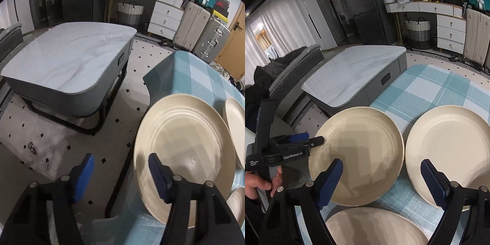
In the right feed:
Q: Not the pixel distance, the real one: how far is pixel (333, 111) from the blue checked tablecloth at (432, 90)?
a) 88.7 cm
b) 40.6 cm
c) 193.5 cm
d) 18.6 cm
A: b)
Q: Give the depth of pixel (369, 156) relative to the camera.
a) 20.6 cm
b) 9.4 cm
c) 4.3 cm
A: a)
Q: please estimate depth for the blue checked tablecloth at (432, 90)
a) 15.5 cm
b) 24.7 cm
A: b)
